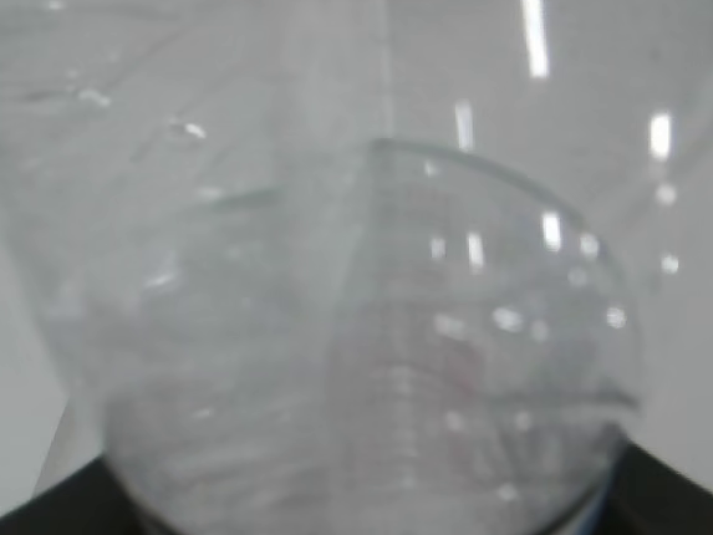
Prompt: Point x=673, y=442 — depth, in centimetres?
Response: roughly 32.9 cm

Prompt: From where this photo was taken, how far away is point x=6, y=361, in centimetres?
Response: roughly 41.4 cm

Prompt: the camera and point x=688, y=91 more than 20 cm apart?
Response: yes

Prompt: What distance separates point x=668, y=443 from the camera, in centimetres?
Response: roughly 32.9 cm

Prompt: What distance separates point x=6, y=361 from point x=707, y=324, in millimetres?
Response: roughly 434 mm

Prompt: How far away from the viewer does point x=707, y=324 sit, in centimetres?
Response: roughly 33.9 cm

